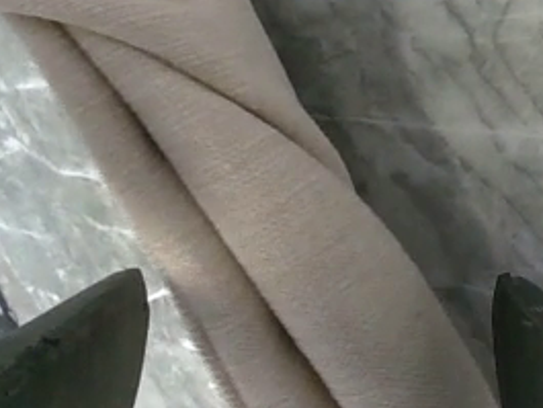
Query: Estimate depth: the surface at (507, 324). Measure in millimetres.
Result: 132
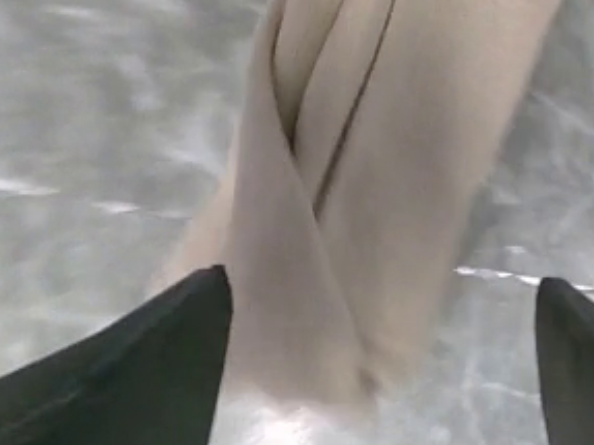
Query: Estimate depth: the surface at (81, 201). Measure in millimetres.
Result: 249
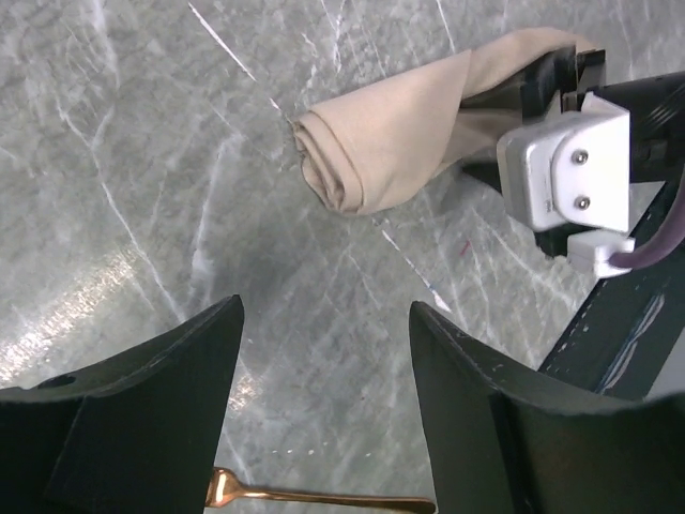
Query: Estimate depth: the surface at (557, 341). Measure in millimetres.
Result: 379
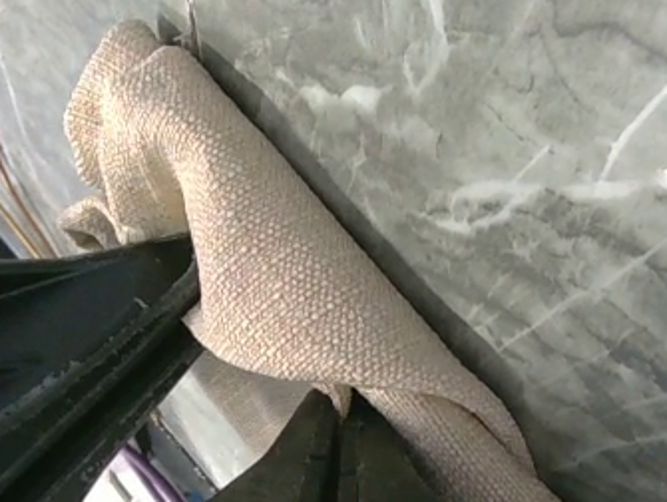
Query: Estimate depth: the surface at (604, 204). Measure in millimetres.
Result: 79
